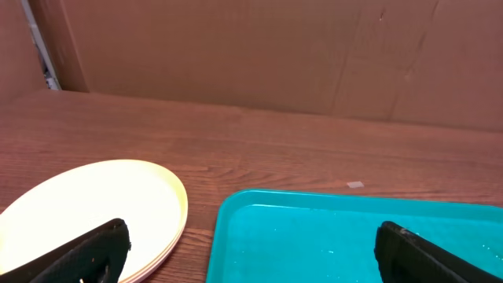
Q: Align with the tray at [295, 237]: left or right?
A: With respect to the fingers, the tray at [295, 237] is located on the right.
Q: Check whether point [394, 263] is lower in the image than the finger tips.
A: Yes.
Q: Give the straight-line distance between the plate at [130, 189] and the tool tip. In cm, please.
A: Measured at the fingertips, my distance to the plate at [130, 189] is 28.7 cm.
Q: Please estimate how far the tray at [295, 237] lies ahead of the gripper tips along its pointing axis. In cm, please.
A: In the gripper's forward direction, the gap from the tips to the tray at [295, 237] measures 14.8 cm.
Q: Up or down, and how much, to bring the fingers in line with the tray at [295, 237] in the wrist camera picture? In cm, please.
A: To bring the jaws onto the tray at [295, 237] vertically in the wrist view, the gripper should travel 15.8 cm down.
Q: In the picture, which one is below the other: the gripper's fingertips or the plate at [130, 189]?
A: In the picture, the gripper's fingertips are below the plate at [130, 189].
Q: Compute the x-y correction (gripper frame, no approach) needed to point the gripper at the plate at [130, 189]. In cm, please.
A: Aligning the claw with the plate at [130, 189] in gripper coordinates takes 16.0 cm left and 12.9 cm down.
